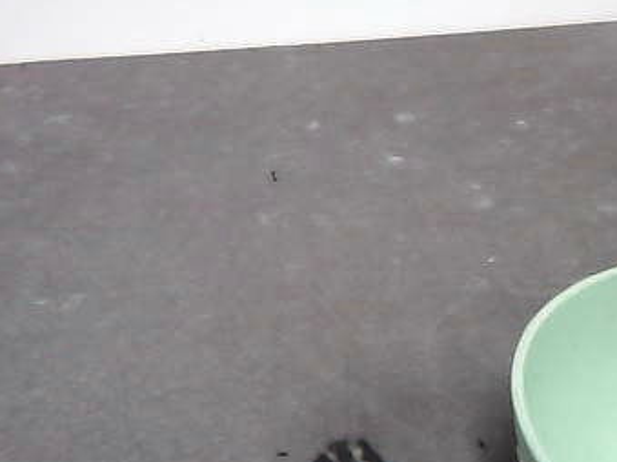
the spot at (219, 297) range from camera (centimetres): 40
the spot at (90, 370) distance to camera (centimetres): 36
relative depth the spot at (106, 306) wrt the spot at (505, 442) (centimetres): 10
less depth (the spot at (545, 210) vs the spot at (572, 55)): spot at (545, 210)
